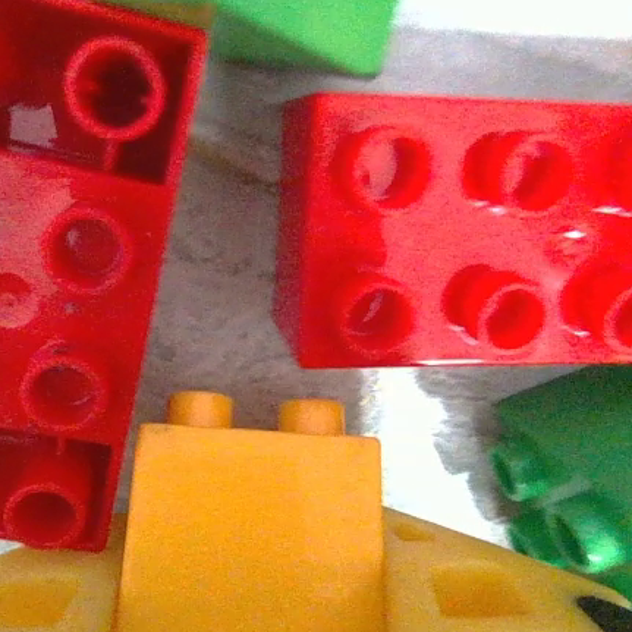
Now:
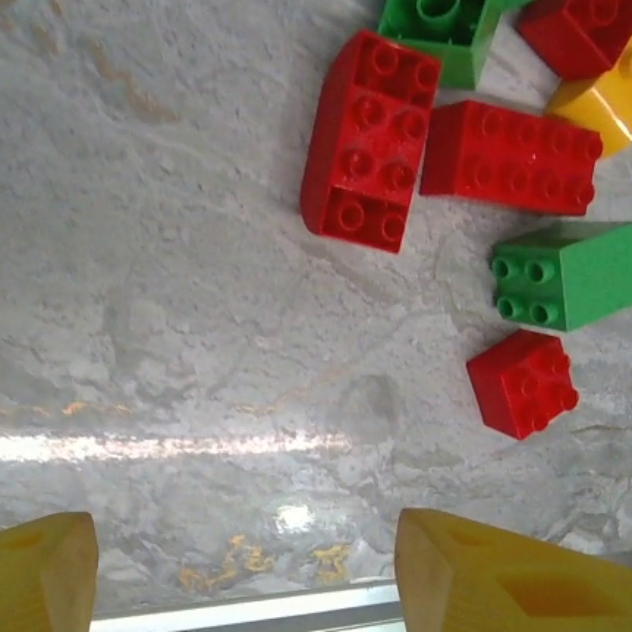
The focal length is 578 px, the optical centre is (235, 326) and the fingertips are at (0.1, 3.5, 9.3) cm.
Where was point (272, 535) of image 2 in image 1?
out of view
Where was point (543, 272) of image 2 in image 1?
[588, 554]
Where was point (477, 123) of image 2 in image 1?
[345, 171]
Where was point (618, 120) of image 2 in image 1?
out of view
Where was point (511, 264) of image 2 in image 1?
[522, 472]
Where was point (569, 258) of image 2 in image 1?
out of view
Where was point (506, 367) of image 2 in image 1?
out of view
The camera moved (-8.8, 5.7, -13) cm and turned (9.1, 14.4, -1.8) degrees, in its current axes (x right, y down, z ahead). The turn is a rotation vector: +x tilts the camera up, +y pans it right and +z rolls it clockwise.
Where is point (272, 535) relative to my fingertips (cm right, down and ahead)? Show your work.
Same point in image 1: out of view, so can't triangulate
Depth ≈ 21.6 cm
Right of the camera = (x − centre x) × depth / focal length = (272 − 235) × 21.6 / 578 = 1.4 cm
Down from the camera = (y − centre y) × depth / focal length = (535 − 326) × 21.6 / 578 = 7.8 cm
Offset = (right, down, depth) − fingertips = (1.4, 7.8, 21.6) − (0.1, 3.5, 9.3) = (1.3, 4.3, 12.3) cm
Is that point where the fingertips would close? no
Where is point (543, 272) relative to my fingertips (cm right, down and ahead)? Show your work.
Same point in image 1: (588, 554)
Lens distortion: small
Corrected for the turn = (588, 554) rotated by (-9.1, -14.4, 1.8) degrees = (422, 644)
Parallax in y = 644 − 272 = 372 px
Pixels from centre = 644 − 326 = 318 px
Depth = (focal length × move down − pixels from centre × move ahead) / parallax = (578 × 5.7 − 318 × (-13)) / 372 = (3294.6 − (-4134)) / 372 = 7428.6 / 372 = 20.0 cm
Right of the camera = (x − centre x) × depth / focal length = (543 − 235) × 20.0 / 578 = 10.7 cm
Down from the camera = (y − centre y) × depth / focal length = (272 − 326) × 20.0 / 578 = -1.9 cm
Offset = (right, down, depth) − fingertips = (10.7, -1.9, 20.0) − (0.1, 3.5, 9.3) = (10.6, -5.4, 10.7) cm
Is that point where the fingertips would close? no
